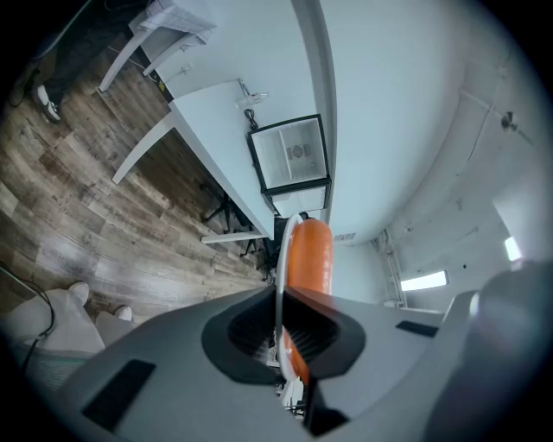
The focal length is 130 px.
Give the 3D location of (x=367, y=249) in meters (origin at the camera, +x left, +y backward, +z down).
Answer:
(-2.726, -3.435, 0.831)

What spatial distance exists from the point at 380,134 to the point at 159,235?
2.229 meters

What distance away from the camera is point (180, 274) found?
883 millimetres

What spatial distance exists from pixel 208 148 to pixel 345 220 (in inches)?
106.72

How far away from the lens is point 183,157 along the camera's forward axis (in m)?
1.017

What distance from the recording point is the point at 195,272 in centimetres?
104.4

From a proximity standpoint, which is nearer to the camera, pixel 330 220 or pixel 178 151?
pixel 178 151

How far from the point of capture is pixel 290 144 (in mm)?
912

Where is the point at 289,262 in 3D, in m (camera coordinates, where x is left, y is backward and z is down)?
(-0.012, -0.132, 0.043)

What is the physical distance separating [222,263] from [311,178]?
132.0 cm

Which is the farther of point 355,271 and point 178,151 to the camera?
point 355,271

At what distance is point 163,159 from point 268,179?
90.6 centimetres

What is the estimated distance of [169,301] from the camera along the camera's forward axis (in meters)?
0.726

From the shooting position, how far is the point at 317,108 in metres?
0.986

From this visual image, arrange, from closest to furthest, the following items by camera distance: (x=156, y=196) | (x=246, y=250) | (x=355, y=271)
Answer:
(x=156, y=196)
(x=246, y=250)
(x=355, y=271)

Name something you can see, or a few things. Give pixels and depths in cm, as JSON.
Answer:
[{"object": "food", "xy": [308, 255], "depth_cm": 12.9}]

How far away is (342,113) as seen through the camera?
90.4cm

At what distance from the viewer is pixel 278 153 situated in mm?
957
